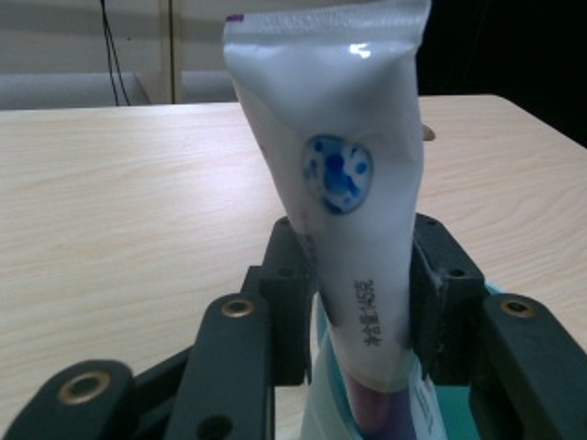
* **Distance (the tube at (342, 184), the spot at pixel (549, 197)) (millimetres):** 427
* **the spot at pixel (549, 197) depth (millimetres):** 404
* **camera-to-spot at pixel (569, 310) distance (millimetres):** 285
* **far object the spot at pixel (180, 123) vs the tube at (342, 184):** spot at pixel (180, 123)
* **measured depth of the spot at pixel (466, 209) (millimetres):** 361
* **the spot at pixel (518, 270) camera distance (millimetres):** 309
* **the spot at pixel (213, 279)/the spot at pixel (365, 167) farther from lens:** spot at pixel (213, 279)
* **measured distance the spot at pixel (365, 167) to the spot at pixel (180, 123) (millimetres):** 351
